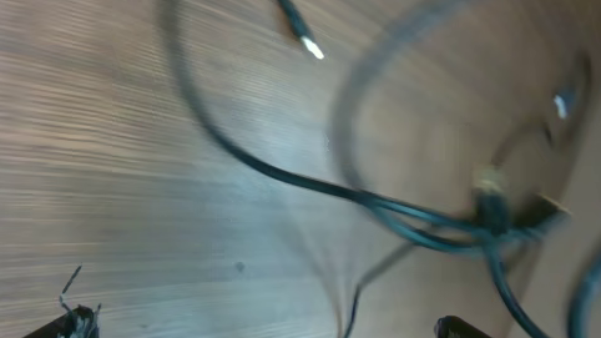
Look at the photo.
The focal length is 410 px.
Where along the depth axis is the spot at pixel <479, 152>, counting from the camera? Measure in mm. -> Roughly 545 mm.
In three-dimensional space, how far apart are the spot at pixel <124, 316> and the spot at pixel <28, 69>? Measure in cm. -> The distance is about 16.4 cm.
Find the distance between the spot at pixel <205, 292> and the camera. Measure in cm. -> Looks like 30.1 cm.
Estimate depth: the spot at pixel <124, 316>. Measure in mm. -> 259 mm, roughly.
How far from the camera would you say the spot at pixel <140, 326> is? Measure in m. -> I'd estimate 0.270 m.
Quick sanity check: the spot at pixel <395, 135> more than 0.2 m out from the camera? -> yes
